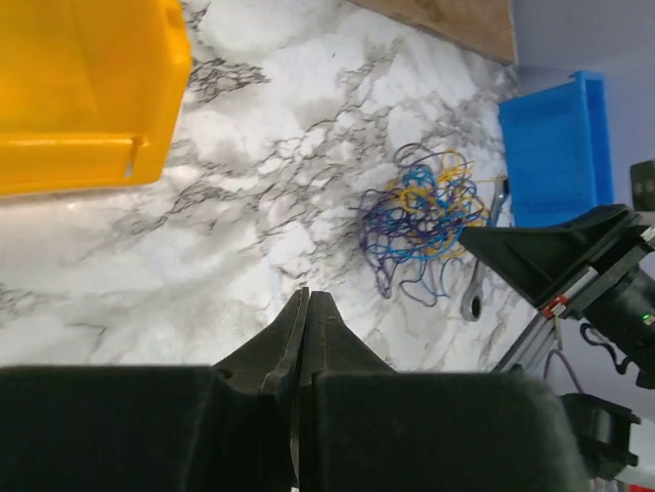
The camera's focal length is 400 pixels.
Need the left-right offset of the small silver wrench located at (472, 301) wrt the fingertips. Right by 0.183 m
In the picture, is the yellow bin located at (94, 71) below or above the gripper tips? Above
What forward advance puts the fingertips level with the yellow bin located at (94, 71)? Approx. 0.109 m
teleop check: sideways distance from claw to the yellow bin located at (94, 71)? Left by 0.108 m
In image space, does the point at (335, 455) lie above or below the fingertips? Below
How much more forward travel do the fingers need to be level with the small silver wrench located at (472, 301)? Approx. 0.190 m
